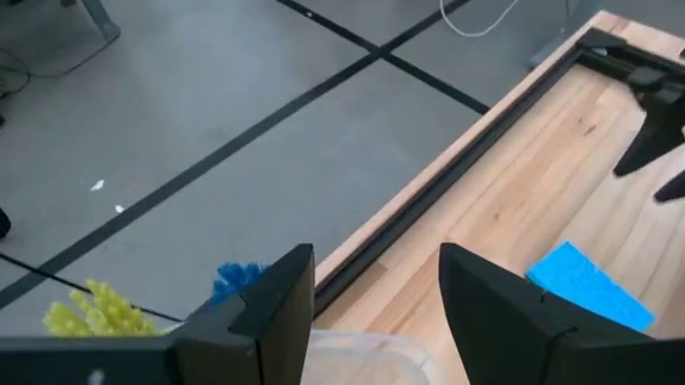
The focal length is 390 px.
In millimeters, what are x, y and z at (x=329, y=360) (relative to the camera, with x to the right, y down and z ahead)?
(-8, 107, 245)

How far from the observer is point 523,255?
1.393 feet

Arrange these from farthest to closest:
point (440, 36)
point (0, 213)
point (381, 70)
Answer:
1. point (440, 36)
2. point (381, 70)
3. point (0, 213)

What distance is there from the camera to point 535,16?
89.55 inches

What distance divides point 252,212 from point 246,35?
1.230m

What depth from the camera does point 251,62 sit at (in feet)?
6.723

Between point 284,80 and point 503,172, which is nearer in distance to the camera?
point 503,172

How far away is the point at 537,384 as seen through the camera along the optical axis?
0.061 m

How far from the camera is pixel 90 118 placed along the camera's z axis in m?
1.806

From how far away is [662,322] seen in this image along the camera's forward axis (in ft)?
1.239

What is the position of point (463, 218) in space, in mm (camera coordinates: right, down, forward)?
(143, 31, 455)

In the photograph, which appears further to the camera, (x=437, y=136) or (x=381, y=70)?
(x=381, y=70)

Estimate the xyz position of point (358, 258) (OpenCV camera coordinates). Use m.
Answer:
(0.017, 0.070, 0.414)

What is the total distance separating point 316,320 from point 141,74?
6.706 feet

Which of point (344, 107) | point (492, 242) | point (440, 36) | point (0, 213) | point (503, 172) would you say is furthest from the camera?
point (440, 36)

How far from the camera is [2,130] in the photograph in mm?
1764

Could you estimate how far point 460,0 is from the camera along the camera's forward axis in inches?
94.46

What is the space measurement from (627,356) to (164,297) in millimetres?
1429

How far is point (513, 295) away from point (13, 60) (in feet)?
9.054

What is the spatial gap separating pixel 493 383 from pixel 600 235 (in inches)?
17.76

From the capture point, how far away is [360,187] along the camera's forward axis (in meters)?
1.543

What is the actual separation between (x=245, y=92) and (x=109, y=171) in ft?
2.310

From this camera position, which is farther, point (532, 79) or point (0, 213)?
point (0, 213)
